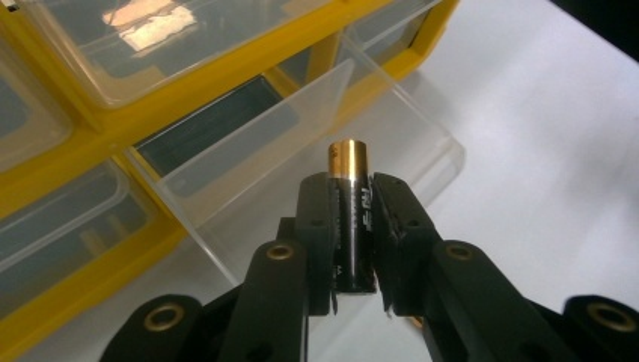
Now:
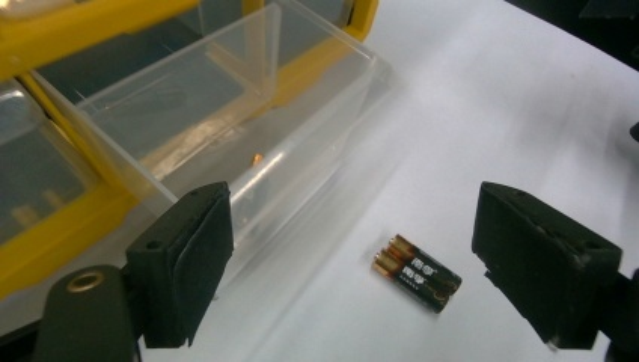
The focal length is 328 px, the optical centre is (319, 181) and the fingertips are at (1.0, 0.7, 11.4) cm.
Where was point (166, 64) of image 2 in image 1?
[239, 133]
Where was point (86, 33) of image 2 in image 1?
[174, 111]
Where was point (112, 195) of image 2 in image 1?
[170, 226]
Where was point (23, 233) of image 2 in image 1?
[93, 261]
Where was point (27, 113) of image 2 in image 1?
[120, 187]
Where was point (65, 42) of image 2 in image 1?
[155, 122]
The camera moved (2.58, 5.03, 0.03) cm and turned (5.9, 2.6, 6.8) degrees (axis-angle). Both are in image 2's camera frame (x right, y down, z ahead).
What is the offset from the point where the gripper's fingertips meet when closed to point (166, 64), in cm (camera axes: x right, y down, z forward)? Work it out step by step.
Same point in image 1: (239, 133)
Lens distortion: small
With the camera's turn undone = (239, 133) rotated by (-5.9, -2.6, -6.8) degrees = (221, 177)
Shift in y = 177 - 64 = 113 px
Pixels from centre = 177 - 181 = -4 px
Depth = (focal length * move down - pixels from centre * move ahead) / shift = (328 * 5.03 - (-4) * 0.03) / 113 = (1649.84 - (-0.12)) / 113 = 1649.96 / 113 = 14.6 cm
Right of the camera = (x - centre x) * depth / focal length = (166 - 319) * 14.6 / 328 = -6.8 cm
Down from the camera = (y - centre y) * depth / focal length = (64 - 181) * 14.6 / 328 = -5.2 cm
Offset = (right, down, depth) - fingertips = (-6.8, -5.2, 14.6) - (1.0, 0.7, 11.4) = (-7.8, -5.9, 3.2) cm
Between the fingers? no
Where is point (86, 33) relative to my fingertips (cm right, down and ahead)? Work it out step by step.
Same point in image 1: (174, 111)
Lens distortion: small
With the camera's turn undone = (174, 111) rotated by (-5.9, -2.6, -6.8) degrees = (153, 163)
Shift in y = 163 - 33 = 130 px
Pixels from centre = 163 - 181 = -18 px
Depth = (focal length * move down - pixels from centre * move ahead) / shift = (328 * 5.03 - (-18) * 0.03) / 130 = (1649.84 - (-0.54)) / 130 = 1650.38 / 130 = 12.7 cm
Right of the camera = (x - centre x) * depth / focal length = (86 - 319) * 12.7 / 328 = -9.0 cm
Down from the camera = (y - centre y) * depth / focal length = (33 - 181) * 12.7 / 328 = -5.7 cm
Offset = (right, down, depth) - fingertips = (-9.0, -5.7, 12.7) - (1.0, 0.7, 11.4) = (-10.0, -6.4, 1.3) cm
Between the fingers? no
